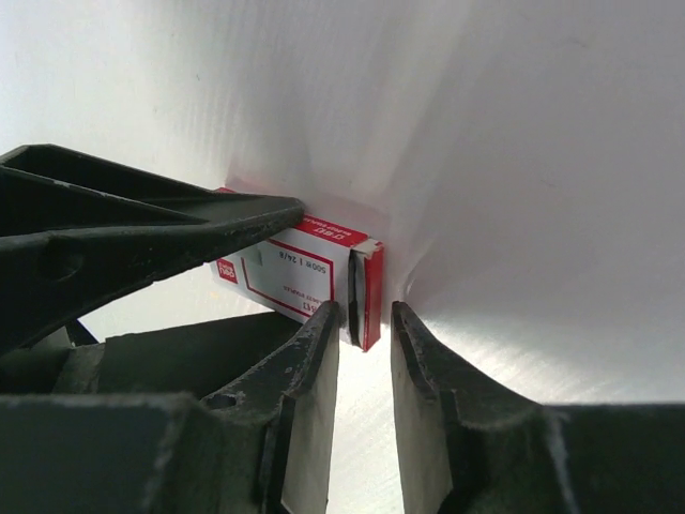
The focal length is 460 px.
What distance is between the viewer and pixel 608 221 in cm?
10.1

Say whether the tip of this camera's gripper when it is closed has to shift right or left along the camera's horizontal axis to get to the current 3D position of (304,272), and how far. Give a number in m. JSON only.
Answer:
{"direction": "left", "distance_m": 0.019}

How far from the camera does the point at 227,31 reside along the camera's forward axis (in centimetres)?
14.4

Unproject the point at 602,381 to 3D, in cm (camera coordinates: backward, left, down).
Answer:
(-11.9, -7.0, 3.4)

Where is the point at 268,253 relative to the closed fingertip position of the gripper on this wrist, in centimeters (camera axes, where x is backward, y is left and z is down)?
(-1.0, 3.2, -1.9)

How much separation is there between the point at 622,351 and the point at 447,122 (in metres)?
0.073

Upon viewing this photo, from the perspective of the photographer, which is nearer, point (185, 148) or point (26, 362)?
point (26, 362)

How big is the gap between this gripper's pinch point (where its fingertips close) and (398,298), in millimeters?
12

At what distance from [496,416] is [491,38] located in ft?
0.264

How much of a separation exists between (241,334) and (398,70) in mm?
99

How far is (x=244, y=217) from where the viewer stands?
13.5 cm

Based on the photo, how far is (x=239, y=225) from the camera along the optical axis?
0.131 metres

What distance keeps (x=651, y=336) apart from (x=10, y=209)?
0.160 metres

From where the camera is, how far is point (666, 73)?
0.084 meters

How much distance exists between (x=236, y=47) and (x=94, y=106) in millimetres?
99

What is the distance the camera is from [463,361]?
0.093m

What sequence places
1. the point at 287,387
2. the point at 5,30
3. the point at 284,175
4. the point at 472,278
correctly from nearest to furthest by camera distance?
the point at 287,387
the point at 472,278
the point at 284,175
the point at 5,30

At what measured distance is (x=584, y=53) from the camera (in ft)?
0.296

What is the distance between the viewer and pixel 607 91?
9.1 cm

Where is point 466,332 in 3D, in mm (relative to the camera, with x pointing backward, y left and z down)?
(-140, -38, 23)

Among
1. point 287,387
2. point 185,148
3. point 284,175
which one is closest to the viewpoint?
point 287,387

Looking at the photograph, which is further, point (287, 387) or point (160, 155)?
point (160, 155)

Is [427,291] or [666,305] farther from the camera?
[427,291]

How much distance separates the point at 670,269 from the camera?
0.098 m

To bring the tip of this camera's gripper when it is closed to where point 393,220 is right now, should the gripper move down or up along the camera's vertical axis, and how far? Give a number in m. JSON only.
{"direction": "up", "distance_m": 0.028}

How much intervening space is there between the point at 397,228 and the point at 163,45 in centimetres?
10.7

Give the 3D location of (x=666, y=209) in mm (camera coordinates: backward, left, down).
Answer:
(-93, -69, -10)
